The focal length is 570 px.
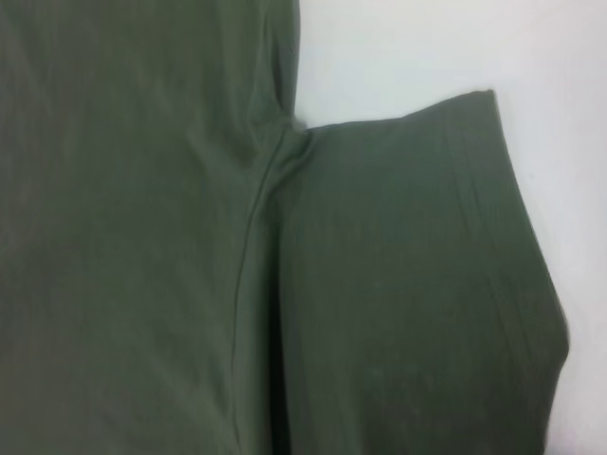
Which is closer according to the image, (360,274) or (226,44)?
(360,274)

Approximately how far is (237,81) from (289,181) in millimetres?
61

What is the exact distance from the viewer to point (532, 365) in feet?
0.632

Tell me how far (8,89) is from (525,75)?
295 mm

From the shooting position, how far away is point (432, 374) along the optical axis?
0.675ft

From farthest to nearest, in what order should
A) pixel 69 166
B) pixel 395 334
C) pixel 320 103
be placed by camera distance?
pixel 69 166
pixel 320 103
pixel 395 334

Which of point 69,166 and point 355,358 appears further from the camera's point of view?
point 69,166

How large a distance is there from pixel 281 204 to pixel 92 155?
0.399ft

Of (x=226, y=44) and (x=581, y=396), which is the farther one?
(x=226, y=44)

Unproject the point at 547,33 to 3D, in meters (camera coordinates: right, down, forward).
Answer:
(0.087, -0.071, 0.212)

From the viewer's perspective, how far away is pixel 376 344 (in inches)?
8.54

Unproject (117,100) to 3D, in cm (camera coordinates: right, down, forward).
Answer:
(-10.1, -6.8, 30.5)

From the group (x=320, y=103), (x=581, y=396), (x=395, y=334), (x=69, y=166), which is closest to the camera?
(x=581, y=396)

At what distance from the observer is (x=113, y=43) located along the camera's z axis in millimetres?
316

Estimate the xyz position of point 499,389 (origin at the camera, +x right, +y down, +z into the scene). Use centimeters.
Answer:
(6.4, 5.4, 19.5)

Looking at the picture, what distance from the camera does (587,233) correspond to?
19.3cm

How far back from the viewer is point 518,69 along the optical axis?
8.43 inches

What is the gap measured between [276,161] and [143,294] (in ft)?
0.301

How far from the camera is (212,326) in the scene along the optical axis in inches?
9.80

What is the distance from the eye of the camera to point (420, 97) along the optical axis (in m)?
0.229

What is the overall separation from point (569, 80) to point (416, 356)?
11.3 cm

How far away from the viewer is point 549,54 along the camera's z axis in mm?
210

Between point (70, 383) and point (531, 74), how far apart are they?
0.245 meters
